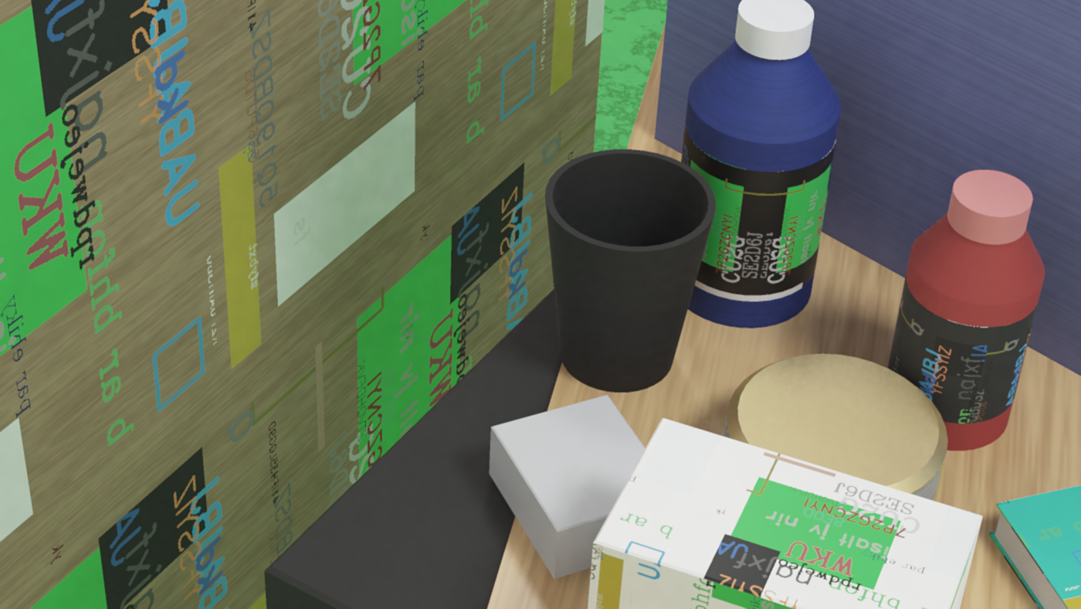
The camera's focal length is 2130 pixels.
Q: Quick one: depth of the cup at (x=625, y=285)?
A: 828 mm or so.
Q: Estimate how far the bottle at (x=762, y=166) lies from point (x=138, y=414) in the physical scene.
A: 558 mm
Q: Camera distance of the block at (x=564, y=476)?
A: Around 797 mm.
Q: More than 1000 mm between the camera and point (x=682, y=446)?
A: no
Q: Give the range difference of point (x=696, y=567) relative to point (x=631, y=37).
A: Something like -1765 mm.
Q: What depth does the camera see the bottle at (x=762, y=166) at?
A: Maybe 855 mm.
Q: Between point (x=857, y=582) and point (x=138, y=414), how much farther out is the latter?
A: It's 594 mm deeper.
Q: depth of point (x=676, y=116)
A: The depth is 998 mm.
